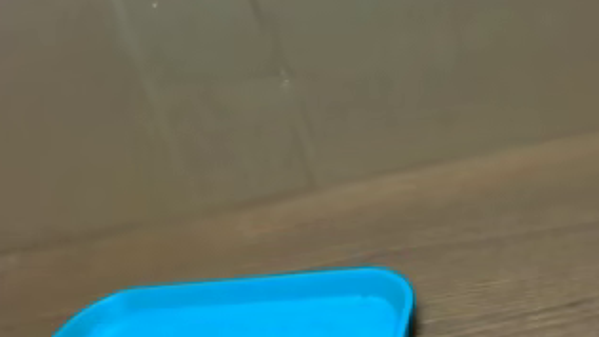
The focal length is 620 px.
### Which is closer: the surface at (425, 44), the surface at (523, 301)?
surface at (523, 301)

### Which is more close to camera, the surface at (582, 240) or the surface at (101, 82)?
surface at (582, 240)

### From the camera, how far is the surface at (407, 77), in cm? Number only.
58.8

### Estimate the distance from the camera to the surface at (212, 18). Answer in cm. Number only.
60.9

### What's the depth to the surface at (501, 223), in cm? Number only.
47.3

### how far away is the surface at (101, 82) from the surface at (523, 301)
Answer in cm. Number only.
48.1

